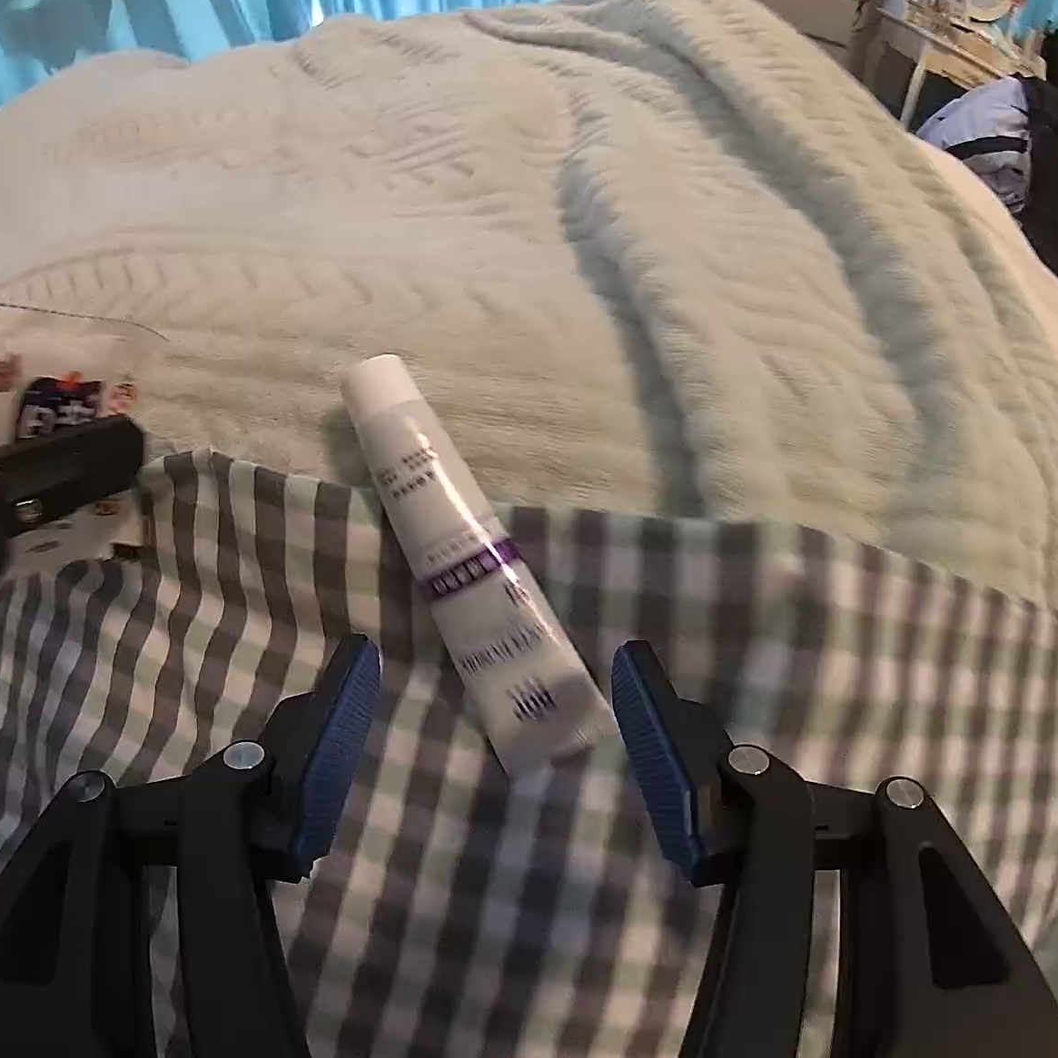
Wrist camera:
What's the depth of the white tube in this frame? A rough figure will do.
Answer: around 0.13 meters
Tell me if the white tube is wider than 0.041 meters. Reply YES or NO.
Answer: NO
